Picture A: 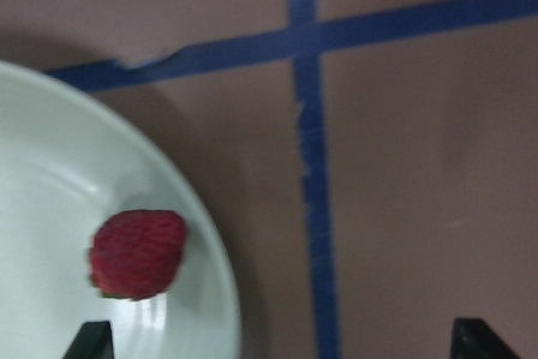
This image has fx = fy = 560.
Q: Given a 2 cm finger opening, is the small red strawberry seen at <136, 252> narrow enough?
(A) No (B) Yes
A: (A)
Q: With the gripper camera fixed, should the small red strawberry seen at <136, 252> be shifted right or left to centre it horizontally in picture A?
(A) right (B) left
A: (A)
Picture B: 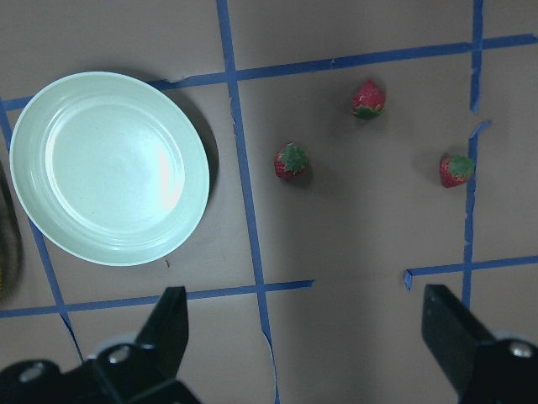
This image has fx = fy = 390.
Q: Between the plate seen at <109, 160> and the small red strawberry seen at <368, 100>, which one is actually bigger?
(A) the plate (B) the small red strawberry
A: (A)
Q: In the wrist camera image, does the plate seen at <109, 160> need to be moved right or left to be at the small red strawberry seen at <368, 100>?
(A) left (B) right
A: (B)
